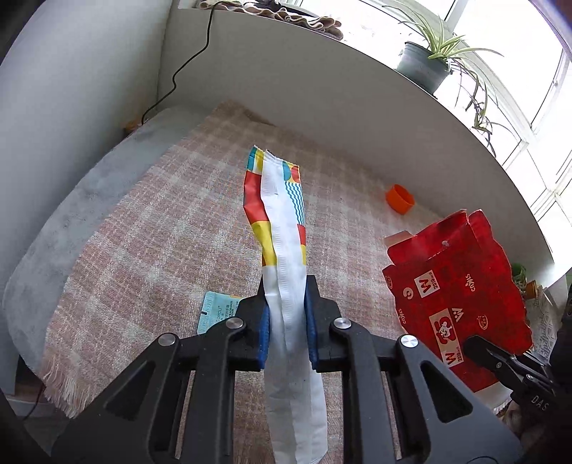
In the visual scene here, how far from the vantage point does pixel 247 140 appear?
29.2cm

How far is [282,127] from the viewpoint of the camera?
0.336 m

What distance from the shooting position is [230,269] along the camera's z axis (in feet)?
0.561

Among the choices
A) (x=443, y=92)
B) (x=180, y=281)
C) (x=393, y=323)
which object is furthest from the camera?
(x=443, y=92)

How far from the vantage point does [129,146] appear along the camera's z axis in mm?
222

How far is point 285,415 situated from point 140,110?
0.450m

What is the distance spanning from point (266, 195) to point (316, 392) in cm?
10.0

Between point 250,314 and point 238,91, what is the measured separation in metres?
0.341

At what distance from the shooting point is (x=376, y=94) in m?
0.266

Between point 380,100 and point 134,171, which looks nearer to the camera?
point 134,171

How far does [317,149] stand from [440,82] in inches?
16.44

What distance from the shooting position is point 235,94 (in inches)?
12.01

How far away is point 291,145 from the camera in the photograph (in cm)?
31.8

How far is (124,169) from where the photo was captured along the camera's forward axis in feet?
0.649

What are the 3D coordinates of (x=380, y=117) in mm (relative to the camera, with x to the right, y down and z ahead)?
(145, -172, 289)

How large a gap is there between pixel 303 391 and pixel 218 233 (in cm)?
14.4

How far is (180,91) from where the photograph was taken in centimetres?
30.4

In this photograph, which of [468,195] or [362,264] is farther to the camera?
[468,195]

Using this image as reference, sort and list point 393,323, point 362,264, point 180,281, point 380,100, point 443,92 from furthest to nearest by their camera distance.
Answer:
1. point 443,92
2. point 380,100
3. point 362,264
4. point 393,323
5. point 180,281

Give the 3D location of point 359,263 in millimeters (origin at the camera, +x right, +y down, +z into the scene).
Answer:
(74, 33, 215)

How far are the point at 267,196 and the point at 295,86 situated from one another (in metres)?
0.265

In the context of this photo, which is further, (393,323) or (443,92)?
(443,92)

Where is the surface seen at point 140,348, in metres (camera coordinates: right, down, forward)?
(-0.097, 0.078, 0.109)
